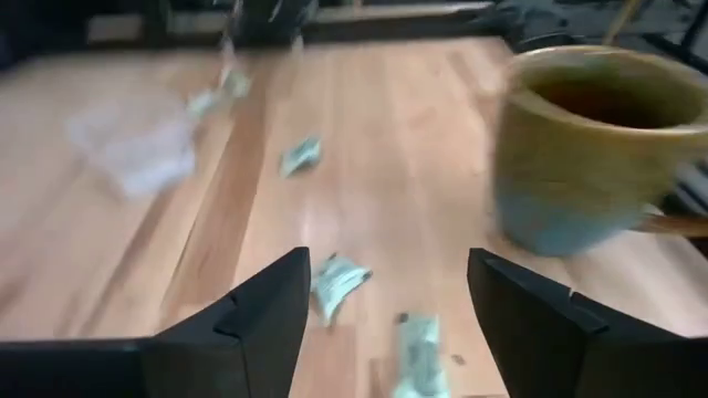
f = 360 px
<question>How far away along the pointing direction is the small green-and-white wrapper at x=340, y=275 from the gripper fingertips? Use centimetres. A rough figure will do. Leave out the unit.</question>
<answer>11</answer>
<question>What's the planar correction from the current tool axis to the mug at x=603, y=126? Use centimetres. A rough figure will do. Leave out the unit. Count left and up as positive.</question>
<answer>(-10, 3)</answer>
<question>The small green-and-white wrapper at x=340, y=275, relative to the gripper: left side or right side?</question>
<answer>left</answer>
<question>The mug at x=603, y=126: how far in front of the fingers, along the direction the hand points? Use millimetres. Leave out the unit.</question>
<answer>72</answer>
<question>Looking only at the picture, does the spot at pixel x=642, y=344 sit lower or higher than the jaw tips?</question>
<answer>lower</answer>
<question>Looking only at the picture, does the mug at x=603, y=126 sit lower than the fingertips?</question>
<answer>no</answer>
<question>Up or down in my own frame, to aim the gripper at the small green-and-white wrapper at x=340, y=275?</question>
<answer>down</answer>
